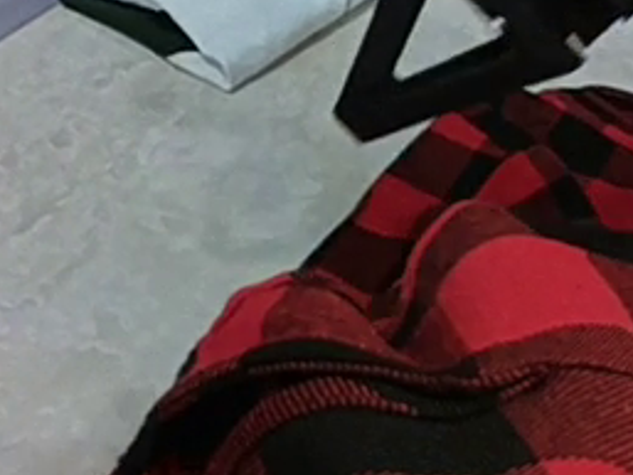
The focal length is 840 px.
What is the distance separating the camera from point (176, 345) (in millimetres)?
432

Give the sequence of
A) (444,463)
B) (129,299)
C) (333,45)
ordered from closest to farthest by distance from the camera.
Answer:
(444,463) < (129,299) < (333,45)

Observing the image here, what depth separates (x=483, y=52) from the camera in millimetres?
242

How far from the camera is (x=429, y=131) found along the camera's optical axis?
0.49 meters

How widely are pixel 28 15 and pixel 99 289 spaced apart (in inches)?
12.50

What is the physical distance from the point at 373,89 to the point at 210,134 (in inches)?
11.71

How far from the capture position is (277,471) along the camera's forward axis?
0.11m

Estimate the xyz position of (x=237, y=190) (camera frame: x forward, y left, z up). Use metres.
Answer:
(0.504, 0.048, 0.028)

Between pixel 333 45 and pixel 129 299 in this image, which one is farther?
pixel 333 45

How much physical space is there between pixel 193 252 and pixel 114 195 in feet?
0.24

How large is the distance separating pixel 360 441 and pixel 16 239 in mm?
433

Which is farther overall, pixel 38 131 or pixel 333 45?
pixel 333 45

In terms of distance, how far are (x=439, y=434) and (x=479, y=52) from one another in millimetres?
170

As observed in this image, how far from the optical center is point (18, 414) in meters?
0.41

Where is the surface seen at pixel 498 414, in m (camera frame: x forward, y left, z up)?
(0.099, -0.022, -0.022)

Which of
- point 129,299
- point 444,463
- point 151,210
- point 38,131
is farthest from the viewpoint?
point 38,131

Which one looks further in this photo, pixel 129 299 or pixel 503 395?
pixel 129 299

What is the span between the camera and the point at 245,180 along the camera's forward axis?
51.0 centimetres

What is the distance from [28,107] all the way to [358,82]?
0.38m

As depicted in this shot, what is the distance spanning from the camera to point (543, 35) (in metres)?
0.23

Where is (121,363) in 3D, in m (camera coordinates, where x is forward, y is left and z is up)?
(0.427, 0.102, -0.065)

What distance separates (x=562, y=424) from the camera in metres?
0.10

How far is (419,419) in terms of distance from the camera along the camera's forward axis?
0.328 ft
